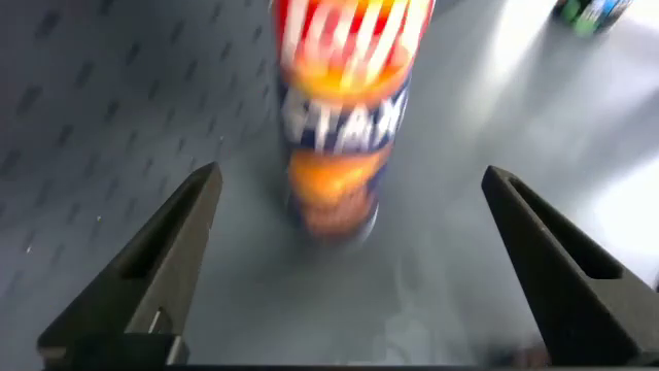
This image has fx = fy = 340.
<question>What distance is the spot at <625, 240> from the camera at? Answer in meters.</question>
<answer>Roughly 0.234 meters from the viewpoint.</answer>
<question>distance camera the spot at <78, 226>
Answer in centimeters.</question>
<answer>22.2 centimeters from the camera.</answer>
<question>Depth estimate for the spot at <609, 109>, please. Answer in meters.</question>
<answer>0.309 meters, roughly.</answer>
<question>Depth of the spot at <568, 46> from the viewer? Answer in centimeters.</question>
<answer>The depth is 36.1 centimeters.</answer>
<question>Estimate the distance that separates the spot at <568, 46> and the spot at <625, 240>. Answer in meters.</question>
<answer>Around 0.237 meters, point to point.</answer>
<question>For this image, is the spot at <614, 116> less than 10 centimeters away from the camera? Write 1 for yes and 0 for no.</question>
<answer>0</answer>
